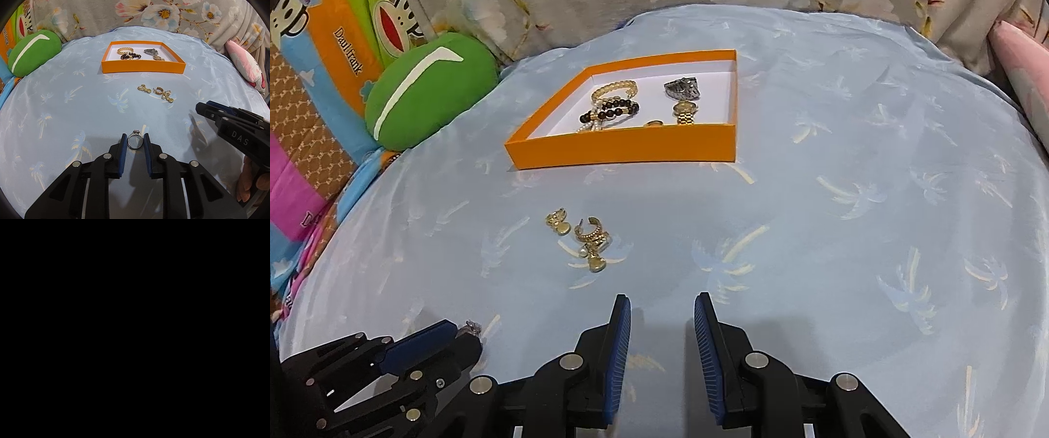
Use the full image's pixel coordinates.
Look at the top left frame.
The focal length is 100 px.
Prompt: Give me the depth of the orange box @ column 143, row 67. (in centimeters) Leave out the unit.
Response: 22.5

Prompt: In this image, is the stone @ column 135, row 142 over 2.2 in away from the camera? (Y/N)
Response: Y

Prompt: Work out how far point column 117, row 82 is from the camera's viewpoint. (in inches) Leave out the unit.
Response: 8.0

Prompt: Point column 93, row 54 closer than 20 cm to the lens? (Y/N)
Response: N

